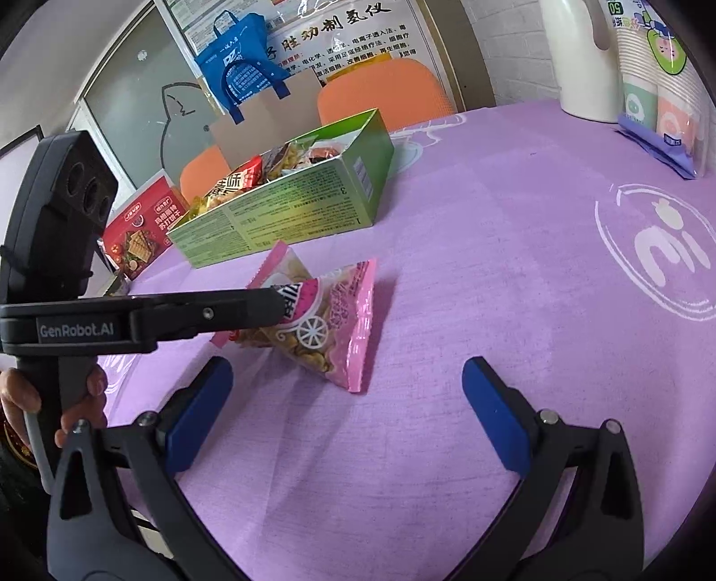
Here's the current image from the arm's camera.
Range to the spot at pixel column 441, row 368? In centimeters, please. The camera is 12 cm from the spot at pixel column 441, row 368.
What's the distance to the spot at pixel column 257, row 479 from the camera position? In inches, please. Roughly 4 in.
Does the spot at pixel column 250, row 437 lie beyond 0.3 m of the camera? no
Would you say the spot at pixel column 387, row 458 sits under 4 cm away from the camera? no
